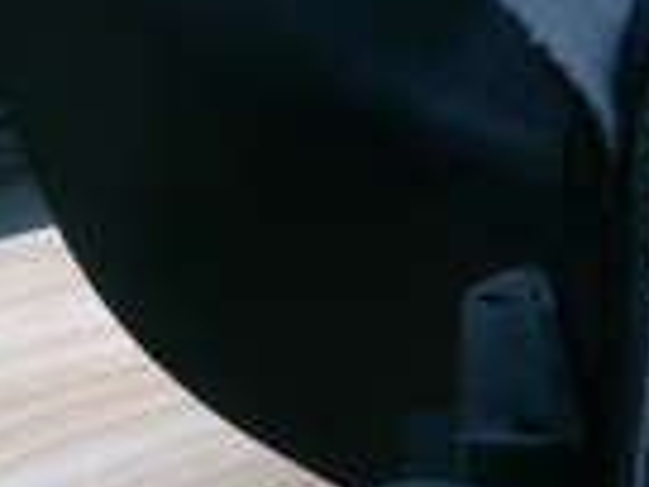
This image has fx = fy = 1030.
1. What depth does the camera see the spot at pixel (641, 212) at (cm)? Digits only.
6.7
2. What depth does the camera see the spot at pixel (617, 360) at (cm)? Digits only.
6.9
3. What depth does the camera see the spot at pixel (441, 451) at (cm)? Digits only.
8.8
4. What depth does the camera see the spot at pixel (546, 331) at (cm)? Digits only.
9.7
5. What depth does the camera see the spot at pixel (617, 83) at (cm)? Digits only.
7.1
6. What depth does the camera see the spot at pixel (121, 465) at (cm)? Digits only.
30.9
